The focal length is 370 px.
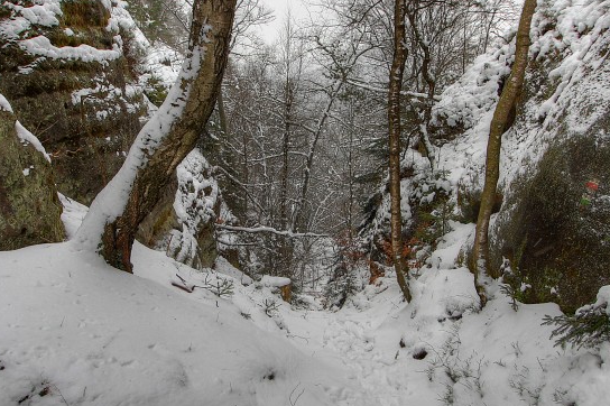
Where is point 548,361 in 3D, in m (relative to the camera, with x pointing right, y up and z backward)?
(2.33, -1.54, -3.53)

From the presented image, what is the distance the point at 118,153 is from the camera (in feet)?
23.2

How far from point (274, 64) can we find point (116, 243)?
42.4 ft

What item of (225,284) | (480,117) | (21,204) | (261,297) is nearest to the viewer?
(21,204)

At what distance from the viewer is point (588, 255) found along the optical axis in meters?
3.84

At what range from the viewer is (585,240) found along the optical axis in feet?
12.9

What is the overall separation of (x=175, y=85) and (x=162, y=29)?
16095 millimetres

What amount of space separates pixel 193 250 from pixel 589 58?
813 cm

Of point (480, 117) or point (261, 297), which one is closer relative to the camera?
point (261, 297)

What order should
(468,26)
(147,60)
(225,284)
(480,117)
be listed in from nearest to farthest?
1. (225,284)
2. (480,117)
3. (147,60)
4. (468,26)

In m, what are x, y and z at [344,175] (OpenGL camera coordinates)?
(1.79, 1.21, -17.15)

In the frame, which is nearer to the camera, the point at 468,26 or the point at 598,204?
the point at 598,204

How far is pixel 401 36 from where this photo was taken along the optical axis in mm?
6078

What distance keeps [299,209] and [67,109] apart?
9069 mm

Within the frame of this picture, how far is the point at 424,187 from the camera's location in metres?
9.27

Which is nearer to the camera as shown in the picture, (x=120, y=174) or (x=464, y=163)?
(x=120, y=174)

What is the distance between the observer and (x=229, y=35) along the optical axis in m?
3.48

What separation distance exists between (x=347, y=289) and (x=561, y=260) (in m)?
6.29

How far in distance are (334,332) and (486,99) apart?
635cm

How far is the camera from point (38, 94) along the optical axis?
581 centimetres

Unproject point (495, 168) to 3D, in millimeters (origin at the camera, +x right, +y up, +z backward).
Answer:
(2456, 426, -4868)

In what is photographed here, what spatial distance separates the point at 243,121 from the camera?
15.6m

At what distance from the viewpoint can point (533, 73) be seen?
7.03 meters
